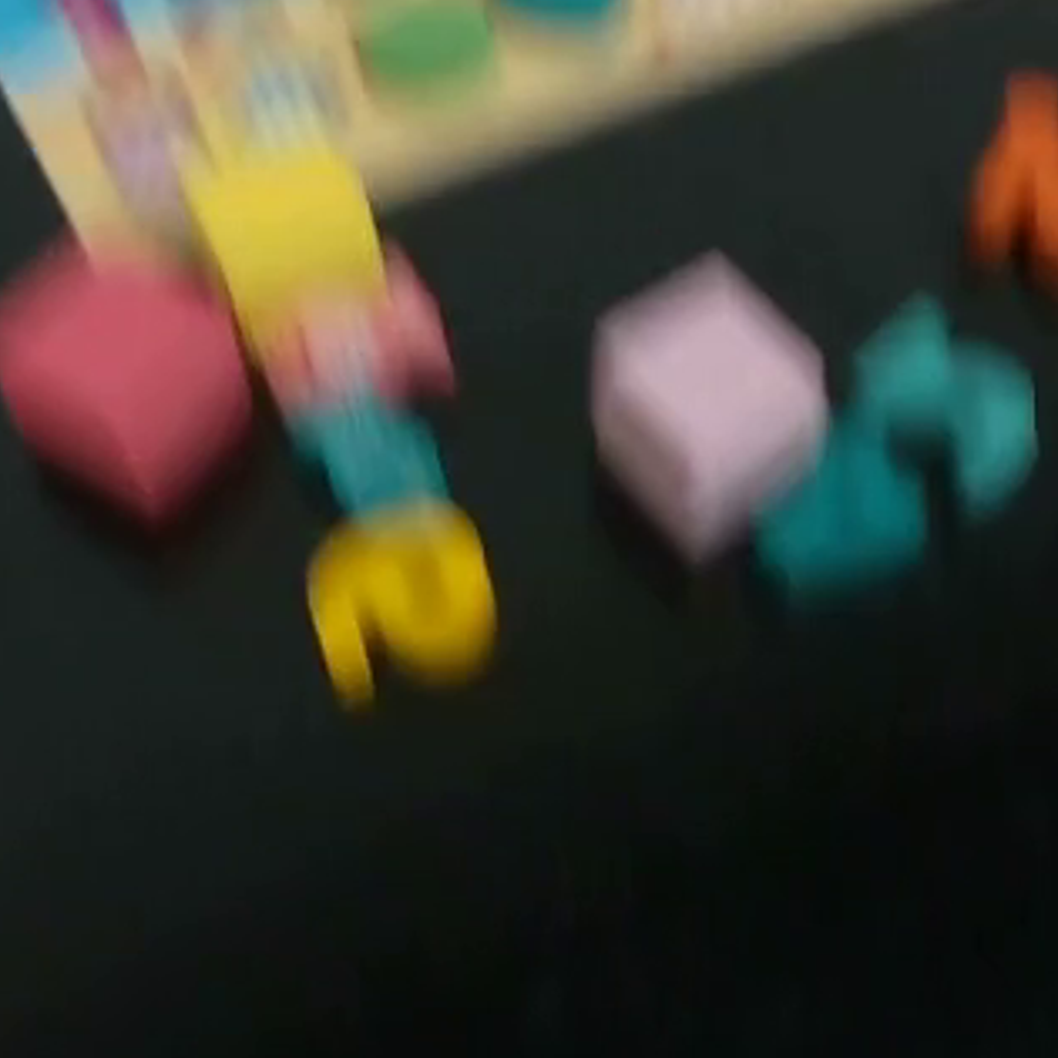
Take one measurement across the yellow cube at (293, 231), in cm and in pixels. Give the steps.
Physical size ≈ 3.7 cm
Endpoints: (211, 259), (367, 207)
Apparent size = √((367 − 211)² + (259 − 207)²) = 164 px
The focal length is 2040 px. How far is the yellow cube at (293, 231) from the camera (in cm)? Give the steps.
Depth = focal length × physical size / apparent size = 2040 × 3.7 / 164 = 46.0 cm
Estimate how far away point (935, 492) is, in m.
0.456
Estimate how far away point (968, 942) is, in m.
0.403
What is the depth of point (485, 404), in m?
0.471
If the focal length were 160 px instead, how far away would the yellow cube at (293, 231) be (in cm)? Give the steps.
Depth = focal length × physical size / apparent size = 160 × 3.7 / 164 = 3.6 cm
